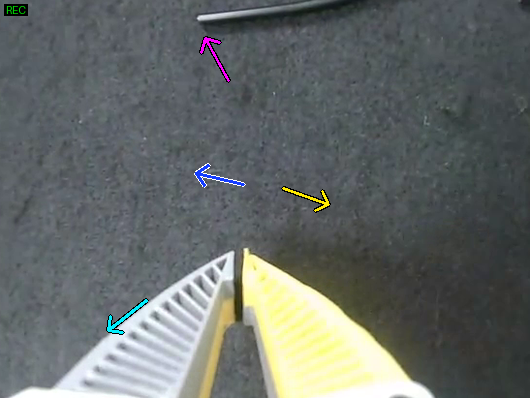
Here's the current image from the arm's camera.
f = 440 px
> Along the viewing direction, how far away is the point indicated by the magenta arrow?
I'd say 144 mm.
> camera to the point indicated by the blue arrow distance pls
Around 141 mm.
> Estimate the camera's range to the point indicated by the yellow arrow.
135 mm from the camera.
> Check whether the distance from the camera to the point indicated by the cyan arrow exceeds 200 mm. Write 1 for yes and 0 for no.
0
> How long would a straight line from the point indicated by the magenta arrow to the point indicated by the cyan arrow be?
About 100 mm apart.
